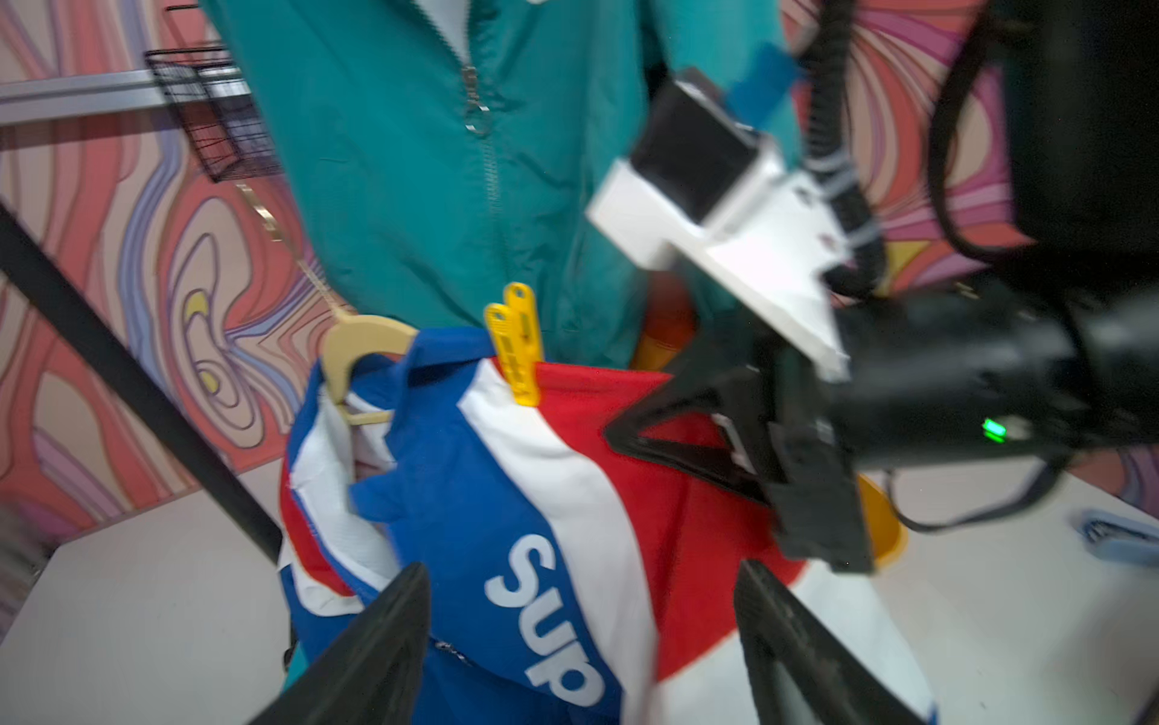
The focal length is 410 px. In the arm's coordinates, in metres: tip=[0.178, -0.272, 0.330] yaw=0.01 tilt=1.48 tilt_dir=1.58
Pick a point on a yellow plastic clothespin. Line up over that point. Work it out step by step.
Yellow plastic clothespin: at (516, 351)
Where the gripper would land: below the image
Offset right in the image ≈ -0.032 m
Offset up in the image ≈ 0.111 m
Image right, in the arm's axes = (cos(yaw), sin(yaw)) = (cos(0.01), sin(0.01)) = (1.000, 0.010)
Image up, in the arm's axes = (-sin(yaw), cos(yaw)) = (-0.010, 1.000)
Move = offset right · image right + offset up · image up = -0.032 · (1.000, 0.010) + 0.111 · (-0.010, 1.000) = (-0.033, 0.111) m
Goal = tip + move = (0.178, -0.272) + (-0.033, 0.111) = (0.145, -0.161) m
Length of the move = √((-0.033)² + 0.111²) = 0.116 m
Lined up before the move (within 0.02 m)? 0.116 ≥ 0.02, so no
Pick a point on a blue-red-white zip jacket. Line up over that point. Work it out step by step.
Blue-red-white zip jacket: at (437, 501)
Where the gripper would land: below the image
Offset right in the image ≈ -0.083 m
Offset up in the image ≈ 0.094 m
Image right, in the arm's axes = (cos(yaw), sin(yaw)) = (cos(0.01), sin(0.01)) = (1.000, 0.010)
Image up, in the arm's axes = (-sin(yaw), cos(yaw)) = (-0.010, 1.000)
Move = offset right · image right + offset up · image up = -0.083 · (1.000, 0.010) + 0.094 · (-0.010, 1.000) = (-0.084, 0.093) m
Goal = tip + move = (0.178, -0.272) + (-0.084, 0.093) = (0.094, -0.179) m
Length of the move = √((-0.084)² + 0.093²) = 0.125 m
Lined up before the move (within 0.02 m)? 0.125 ≥ 0.02, so no
